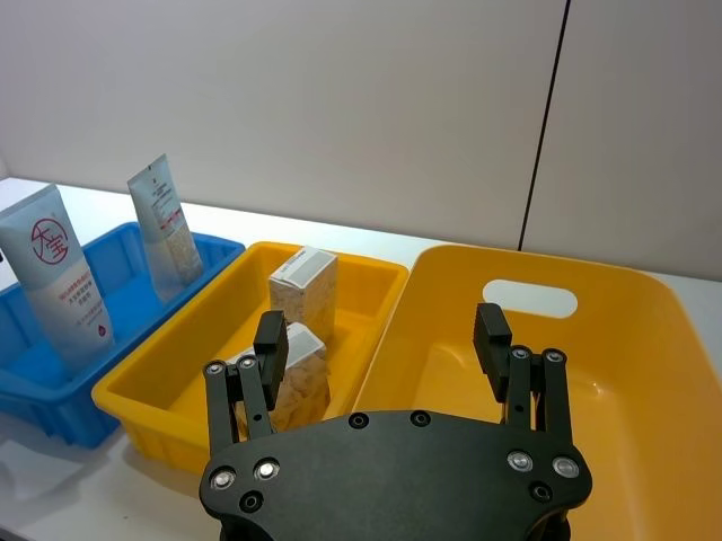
camera depth of point <642, 71> = 0.467 meters
point <42, 340> camera depth = 0.449 meters
farther of point <688, 159> and point <87, 25> = point <87, 25>
additional distance point <363, 283> beyond point <672, 300> = 0.134 meters
